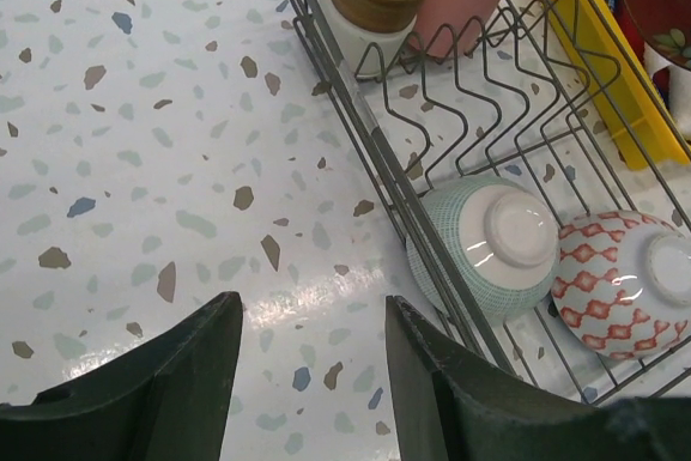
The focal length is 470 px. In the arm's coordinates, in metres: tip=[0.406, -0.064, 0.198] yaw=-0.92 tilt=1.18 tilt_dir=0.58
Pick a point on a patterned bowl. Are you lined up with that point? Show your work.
Patterned bowl: pixel (630, 292)
Where the gripper would land if lowered vertically: (274, 348)
Gap right in the image ≈ 0.232 m
Gap up in the image ≈ 0.034 m
Image right, in the arm's axes = (cos(yaw), sin(yaw)) = (cos(-0.92), sin(-0.92)) = (0.606, -0.796)
Image up, in the arm's axes = (-sin(yaw), cos(yaw)) = (0.796, 0.606)
Move = gap right * image right + gap up * image up = 0.232 * (0.606, -0.796) + 0.034 * (0.796, 0.606) = (0.168, -0.164) m
Target = tip + move = (0.406, -0.064) + (0.168, -0.164) = (0.574, -0.228) m
Length of the move = sqrt(0.168^2 + (-0.164)^2) = 0.235 m
Lined up (within 0.02 m)? 0.235 >= 0.02, so no
